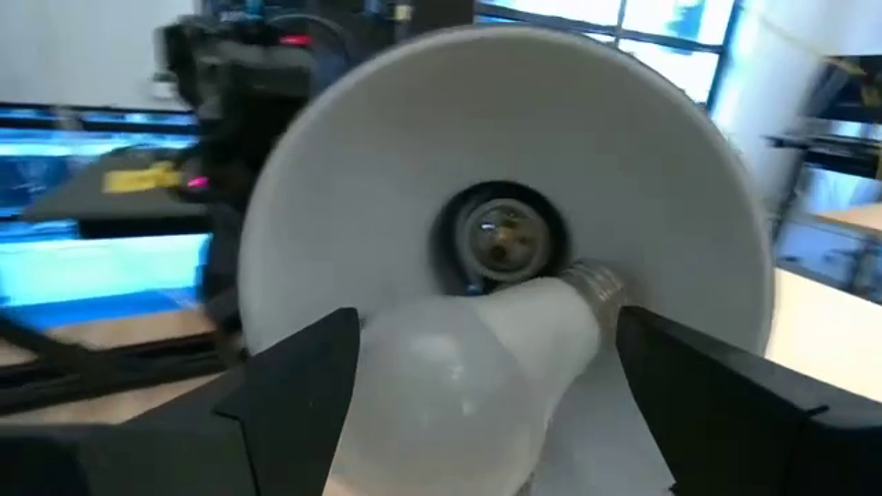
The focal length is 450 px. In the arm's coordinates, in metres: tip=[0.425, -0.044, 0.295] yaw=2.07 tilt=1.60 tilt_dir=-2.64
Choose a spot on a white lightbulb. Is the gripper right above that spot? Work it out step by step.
White lightbulb: at (455, 372)
Where the gripper would land: below the image
Gap right in the image ~ -0.009 m
Gap up in the image ~ -0.003 m
Image right, in the arm's axes = (cos(yaw), sin(yaw)) = (cos(2.07), sin(2.07)) = (-0.479, 0.878)
Image up, in the arm's axes = (-sin(yaw), cos(yaw)) = (-0.878, -0.479)
Move = gap right * image right + gap up * image up = -0.009 * (-0.479, 0.878) + (-0.003) * (-0.878, -0.479) = (0.007, -0.006) m
Goal = tip + move = (0.425, -0.044) + (0.007, -0.006) = (0.432, -0.050) m
Distance to move = sqrt(0.007**2 + (-0.006)**2) = 0.009 m
Lined up (within 0.02 m)? 0.009 < 0.02, so yes
